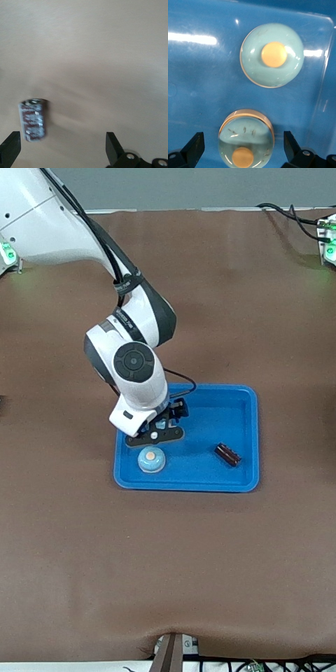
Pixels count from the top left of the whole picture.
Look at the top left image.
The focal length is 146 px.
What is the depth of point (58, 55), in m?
0.177
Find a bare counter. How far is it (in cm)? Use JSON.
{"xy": [108, 49], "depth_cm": 17.0}
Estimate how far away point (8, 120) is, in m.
0.204
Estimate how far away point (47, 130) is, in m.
0.201
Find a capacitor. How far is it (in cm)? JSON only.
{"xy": [33, 119], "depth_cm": 16.9}
